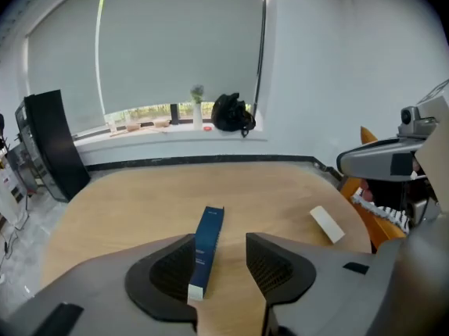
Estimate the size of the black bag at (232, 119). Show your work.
Real size ≈ 44.5 cm
Edges: (218, 97), (244, 136)
Size in the image = √((244 - 218)² + (136 - 97)²) = 47 px
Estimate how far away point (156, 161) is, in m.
1.214
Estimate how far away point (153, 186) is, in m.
0.339
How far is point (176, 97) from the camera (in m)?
1.020
